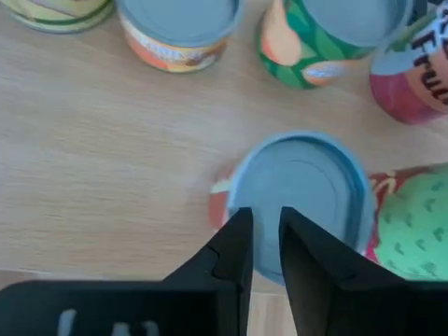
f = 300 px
Query: What's the gripper-frame vertical offset between the gripper's line and the green grey-topped tin at pixel (317, 34)?
Result: Go 6.6 centimeters up.
Query: What's the gripper-frame vertical offset between the gripper's line and the low tuna can at pixel (301, 173)?
Result: Go 1.2 centimeters up.
Query: Work out how far the green grey-topped tin at pixel (317, 34) is from the camera's viewpoint.
Result: Looks like 13.9 centimeters.
